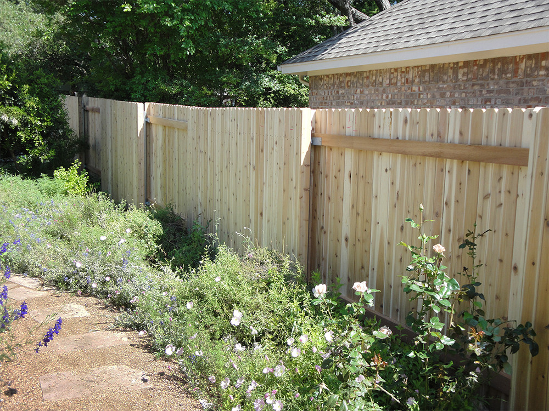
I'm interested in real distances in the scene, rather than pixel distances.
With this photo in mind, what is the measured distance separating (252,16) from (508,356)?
495 inches

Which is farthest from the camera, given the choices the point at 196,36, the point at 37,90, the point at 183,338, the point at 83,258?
the point at 196,36

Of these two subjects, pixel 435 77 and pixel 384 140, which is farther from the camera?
pixel 435 77

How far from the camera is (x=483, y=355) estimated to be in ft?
9.19

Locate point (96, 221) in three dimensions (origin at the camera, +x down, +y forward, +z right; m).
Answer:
(0.22, 6.61, -2.38)

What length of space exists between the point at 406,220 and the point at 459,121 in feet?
2.58

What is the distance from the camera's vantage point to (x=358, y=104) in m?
8.79

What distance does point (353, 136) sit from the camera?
410 cm

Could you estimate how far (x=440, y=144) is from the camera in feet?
11.0

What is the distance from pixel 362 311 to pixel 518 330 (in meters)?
0.85

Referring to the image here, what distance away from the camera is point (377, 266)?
3.97 meters

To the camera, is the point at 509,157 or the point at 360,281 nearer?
the point at 509,157

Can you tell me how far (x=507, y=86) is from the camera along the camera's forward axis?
6.25m

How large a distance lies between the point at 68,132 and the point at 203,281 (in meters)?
8.06

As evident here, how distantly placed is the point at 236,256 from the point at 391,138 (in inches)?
74.0

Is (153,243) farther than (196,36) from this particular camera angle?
No

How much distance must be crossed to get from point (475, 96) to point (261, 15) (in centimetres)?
925

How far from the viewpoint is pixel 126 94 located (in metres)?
15.5

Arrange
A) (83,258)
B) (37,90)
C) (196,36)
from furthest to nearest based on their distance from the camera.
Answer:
(196,36) > (37,90) > (83,258)

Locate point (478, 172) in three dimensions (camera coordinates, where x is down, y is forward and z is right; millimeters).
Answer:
(-209, 3158, 1303)

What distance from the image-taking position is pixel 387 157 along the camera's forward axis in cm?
382

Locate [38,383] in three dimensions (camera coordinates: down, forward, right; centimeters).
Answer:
(118, 327, -157)

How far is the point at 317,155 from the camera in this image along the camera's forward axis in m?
4.61
